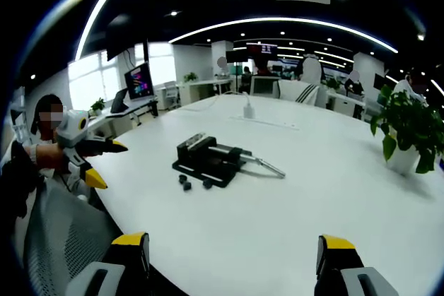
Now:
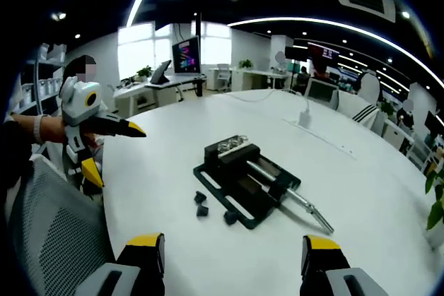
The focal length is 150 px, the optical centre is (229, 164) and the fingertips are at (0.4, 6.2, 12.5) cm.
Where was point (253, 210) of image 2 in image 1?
[221, 176]
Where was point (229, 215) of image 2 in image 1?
[206, 183]
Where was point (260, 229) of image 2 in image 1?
[229, 186]
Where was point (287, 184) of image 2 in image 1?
[239, 151]
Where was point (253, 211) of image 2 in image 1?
[221, 176]
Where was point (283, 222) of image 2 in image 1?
[245, 178]
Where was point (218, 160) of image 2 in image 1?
[188, 151]
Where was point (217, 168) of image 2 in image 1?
[189, 158]
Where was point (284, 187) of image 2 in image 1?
[238, 154]
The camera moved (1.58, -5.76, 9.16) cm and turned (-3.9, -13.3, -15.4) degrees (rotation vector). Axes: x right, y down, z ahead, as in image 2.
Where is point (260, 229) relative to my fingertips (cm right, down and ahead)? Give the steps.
Same point in image 1: (229, 186)
Lens distortion: too large to triangulate
Depth by eye ≈ 18.4 cm
Right of the camera ≈ 4.1 cm
Down from the camera ≈ 8.6 cm
Offset = (right, down, depth) − fingertips = (4.1, 8.6, 18.4) − (0.4, 6.2, 12.5) = (3.7, 2.4, 5.9) cm
Between the fingers? no
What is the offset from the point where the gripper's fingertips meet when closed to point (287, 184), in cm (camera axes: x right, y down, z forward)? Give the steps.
Same point in image 1: (239, 151)
Lens distortion: small
Without the rotation = (239, 151) rotated by (3.9, 13.3, 15.4) degrees = (280, 148)
Disparity in y = 148 − 184 = -36 px
Pixels from centre = 148 − 164 = -16 px
Depth = (focal length × move down − pixels from centre × move ahead) / disparity = (150 × (-5.76) − (-16) × 9.16) / (-36) = (-864 − (-146.56)) / (-36) = -717.44 / (-36) = 19.9 cm
Right of the camera ≈ 8.1 cm
Down from the camera ≈ 2.7 cm
Offset = (right, down, depth) − fingertips = (8.1, 2.7, 19.9) − (0.4, 6.2, 12.5) = (7.7, -3.5, 7.4) cm
Between the fingers? no
